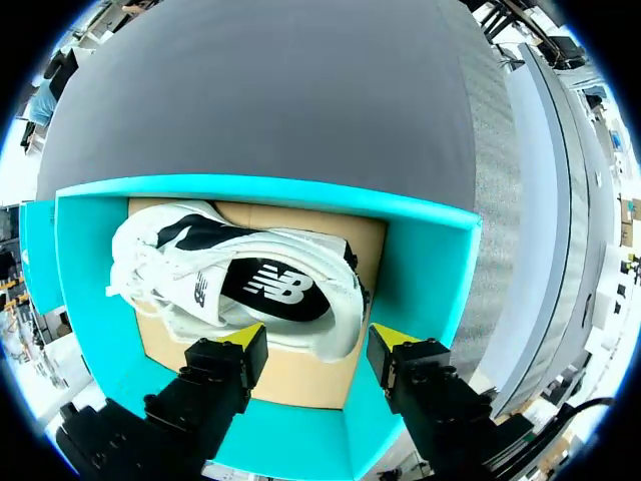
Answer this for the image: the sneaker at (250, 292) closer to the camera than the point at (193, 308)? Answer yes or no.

no

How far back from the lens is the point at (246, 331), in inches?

3.9 in

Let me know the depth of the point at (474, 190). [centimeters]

21.7 cm

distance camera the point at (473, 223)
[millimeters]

83 mm

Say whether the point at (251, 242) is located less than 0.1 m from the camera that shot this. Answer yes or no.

no

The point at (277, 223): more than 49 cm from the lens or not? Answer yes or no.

no

